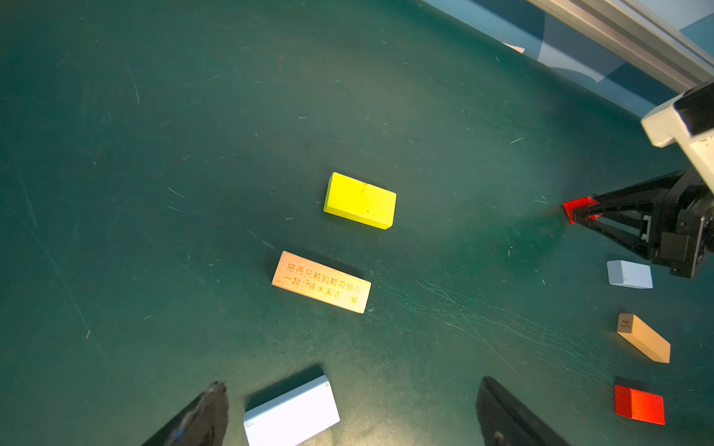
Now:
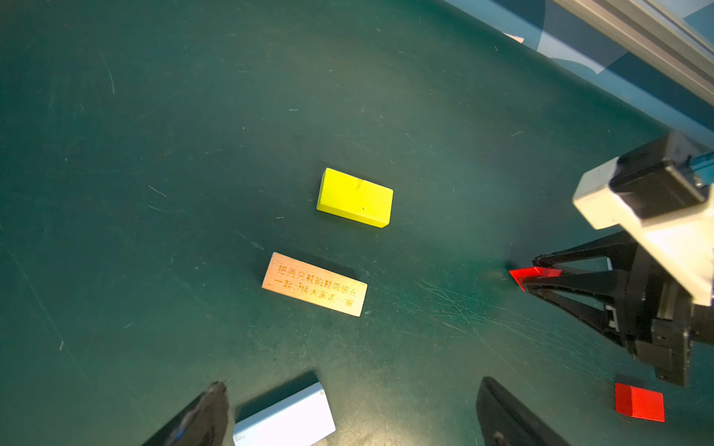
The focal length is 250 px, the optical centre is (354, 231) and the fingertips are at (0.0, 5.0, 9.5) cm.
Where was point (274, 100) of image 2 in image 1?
[284, 108]
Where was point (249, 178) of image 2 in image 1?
[261, 181]
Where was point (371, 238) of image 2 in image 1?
[375, 239]
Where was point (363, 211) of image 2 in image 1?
[367, 213]
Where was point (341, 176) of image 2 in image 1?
[347, 180]
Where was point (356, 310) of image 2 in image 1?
[360, 307]
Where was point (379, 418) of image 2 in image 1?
[381, 412]
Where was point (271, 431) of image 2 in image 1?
[279, 419]
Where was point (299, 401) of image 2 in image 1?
[304, 392]
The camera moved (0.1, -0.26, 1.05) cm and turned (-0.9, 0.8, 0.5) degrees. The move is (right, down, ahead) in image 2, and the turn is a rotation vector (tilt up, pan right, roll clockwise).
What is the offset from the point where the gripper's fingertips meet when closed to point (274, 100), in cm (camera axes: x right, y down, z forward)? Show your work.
In image 1: (284, 108)
Lens distortion: small
Corrected for the turn = (284, 108) rotated by (0.9, -0.8, -0.5) degrees = (279, 103)
Disparity in x = 279 − 274 = 5 px, too small to triangulate
Depth ≈ 20.6 cm
Right of the camera ≈ -6.6 cm
Down from the camera ≈ -10.1 cm
From the fingertips = (right, down, depth) − fingertips = (-6.6, -10.1, 20.6) − (0.0, 5.0, 9.5) = (-6.6, -15.1, 11.1) cm
If I closed now, would that point be between the fingertips? no
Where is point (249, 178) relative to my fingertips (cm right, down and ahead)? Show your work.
In image 1: (261, 181)
Lens distortion: small
Corrected for the turn = (261, 181) rotated by (0.9, -0.8, -0.5) degrees = (256, 177)
Disparity in x = 256 − 249 = 7 px, too small to triangulate
Depth ≈ 19.0 cm
Right of the camera ≈ -8.0 cm
Down from the camera ≈ -3.8 cm
From the fingertips = (right, down, depth) − fingertips = (-8.0, -3.8, 19.0) − (0.0, 5.0, 9.5) = (-8.0, -8.8, 9.5) cm
If I closed now, would that point be between the fingertips? no
